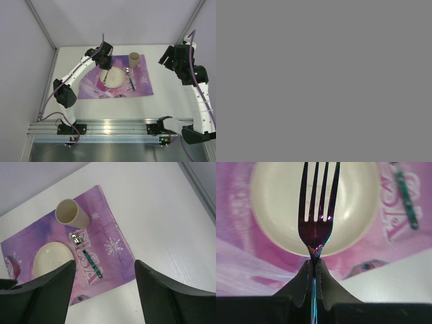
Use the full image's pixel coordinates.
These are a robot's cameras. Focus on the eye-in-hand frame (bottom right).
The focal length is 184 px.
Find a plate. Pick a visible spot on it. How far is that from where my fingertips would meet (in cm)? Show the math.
Where the fingertips would meet: at (314, 263), depth ~ 14.9 cm
Plate: at (273, 197), depth ~ 29.2 cm
Ahead = object depth - fingertip depth = 29.2 - 14.9 = 14.3 cm
Right of the fingertips ~ -6.4 cm
Down from the fingertips ~ -8.7 cm
Straight-line distance = sqrt(ahead**2 + right**2 + down**2) = sqrt(14.3**2 + (-6.4)**2 + (-8.7)**2) = 17.9 cm
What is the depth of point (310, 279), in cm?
9.9
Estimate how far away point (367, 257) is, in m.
0.351
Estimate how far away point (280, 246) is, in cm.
30.1
